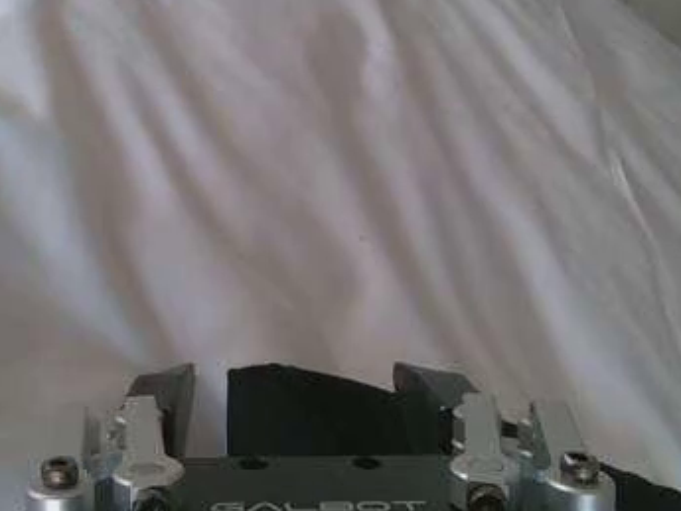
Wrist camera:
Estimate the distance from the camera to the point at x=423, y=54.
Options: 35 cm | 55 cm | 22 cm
55 cm

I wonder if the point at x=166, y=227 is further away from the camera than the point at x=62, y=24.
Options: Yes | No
No

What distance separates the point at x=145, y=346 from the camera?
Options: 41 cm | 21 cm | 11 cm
21 cm

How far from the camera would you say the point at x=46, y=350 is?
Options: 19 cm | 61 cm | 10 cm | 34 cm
19 cm

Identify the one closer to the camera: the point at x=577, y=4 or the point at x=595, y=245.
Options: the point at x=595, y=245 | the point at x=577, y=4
the point at x=595, y=245

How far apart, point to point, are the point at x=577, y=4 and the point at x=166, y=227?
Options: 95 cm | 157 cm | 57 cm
95 cm

